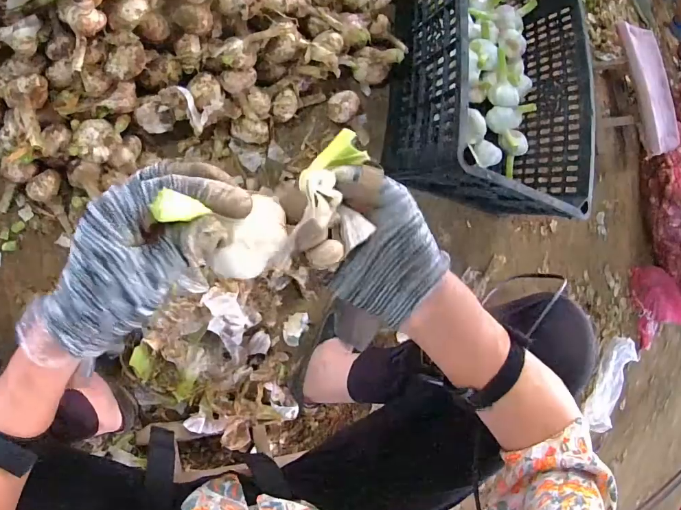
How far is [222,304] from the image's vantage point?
567mm

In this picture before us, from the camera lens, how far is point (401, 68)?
688mm

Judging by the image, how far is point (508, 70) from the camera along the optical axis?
0.679 m

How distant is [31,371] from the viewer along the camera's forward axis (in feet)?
0.613

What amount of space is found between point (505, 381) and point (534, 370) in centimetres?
3.2

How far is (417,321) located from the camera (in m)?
0.301

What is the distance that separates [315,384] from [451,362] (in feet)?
1.123

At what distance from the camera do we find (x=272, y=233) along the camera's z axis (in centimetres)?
24.5

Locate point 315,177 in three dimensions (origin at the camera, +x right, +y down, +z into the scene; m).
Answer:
(-0.015, -0.047, 0.255)

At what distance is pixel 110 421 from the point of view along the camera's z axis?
0.482m

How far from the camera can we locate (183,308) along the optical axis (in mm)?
548

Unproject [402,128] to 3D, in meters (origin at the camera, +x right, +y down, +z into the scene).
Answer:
(0.111, -0.205, 0.675)

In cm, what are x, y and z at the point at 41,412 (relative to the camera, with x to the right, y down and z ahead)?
(-18.0, 10.3, 20.1)

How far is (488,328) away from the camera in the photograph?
29.9 cm
